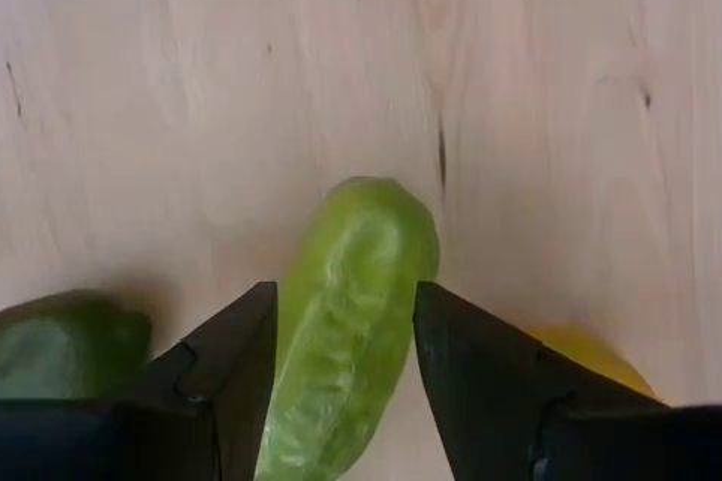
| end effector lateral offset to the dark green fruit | Left 9.2 cm. |
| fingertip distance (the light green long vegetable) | 3.9 cm. |
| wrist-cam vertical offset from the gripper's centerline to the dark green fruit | Down 3.6 cm. |
